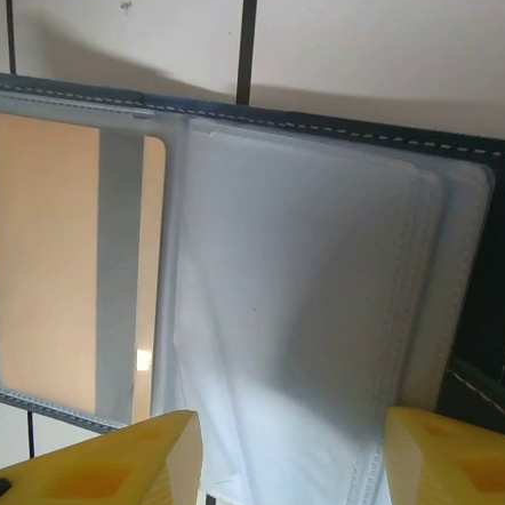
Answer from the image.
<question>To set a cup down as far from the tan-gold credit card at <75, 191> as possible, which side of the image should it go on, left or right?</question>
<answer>right</answer>
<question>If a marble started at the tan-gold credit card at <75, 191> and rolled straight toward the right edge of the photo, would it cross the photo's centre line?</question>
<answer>yes</answer>
